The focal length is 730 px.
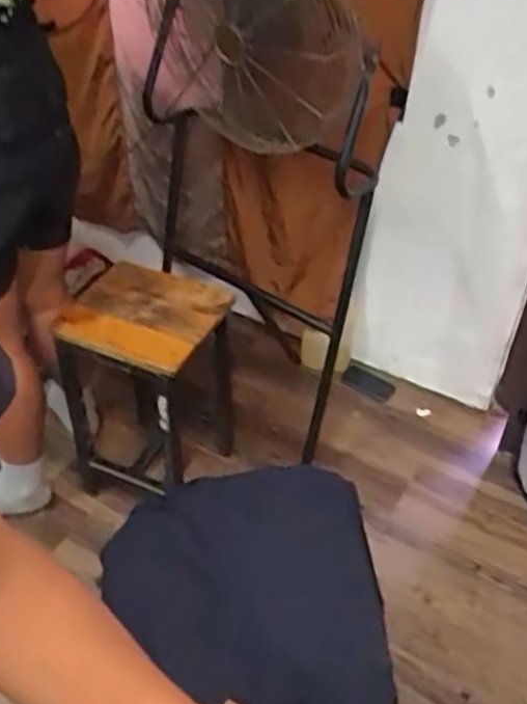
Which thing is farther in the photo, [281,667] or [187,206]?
[187,206]

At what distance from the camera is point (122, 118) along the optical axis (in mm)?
1972

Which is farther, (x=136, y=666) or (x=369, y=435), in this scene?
(x=369, y=435)

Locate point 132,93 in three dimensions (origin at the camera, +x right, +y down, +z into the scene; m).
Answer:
(-0.339, -0.665, 1.862)

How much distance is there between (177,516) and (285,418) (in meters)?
1.008

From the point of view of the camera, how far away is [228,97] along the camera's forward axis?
1466 millimetres

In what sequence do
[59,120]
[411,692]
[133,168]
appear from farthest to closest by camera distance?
[133,168]
[411,692]
[59,120]

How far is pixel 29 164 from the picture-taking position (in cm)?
122.9

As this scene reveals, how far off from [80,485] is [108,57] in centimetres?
110.2

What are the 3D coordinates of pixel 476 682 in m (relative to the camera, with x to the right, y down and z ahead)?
(0.428, 0.663, 1.513)

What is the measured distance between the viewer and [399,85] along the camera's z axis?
5.253 ft

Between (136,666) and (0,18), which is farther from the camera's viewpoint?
(0,18)

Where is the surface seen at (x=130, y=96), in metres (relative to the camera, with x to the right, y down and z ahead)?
(-0.347, -0.666, 1.879)

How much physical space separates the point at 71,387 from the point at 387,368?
1091 mm

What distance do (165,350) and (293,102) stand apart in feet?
1.726

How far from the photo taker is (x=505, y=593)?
1.675 metres

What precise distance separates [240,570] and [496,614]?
844 millimetres

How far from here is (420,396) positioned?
2097 mm

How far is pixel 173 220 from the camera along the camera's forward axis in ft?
6.704

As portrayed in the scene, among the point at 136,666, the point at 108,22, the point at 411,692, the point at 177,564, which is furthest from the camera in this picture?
the point at 108,22

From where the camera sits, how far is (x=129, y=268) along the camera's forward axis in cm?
158.0

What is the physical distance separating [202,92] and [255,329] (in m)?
0.820

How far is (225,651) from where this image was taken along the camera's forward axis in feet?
3.291
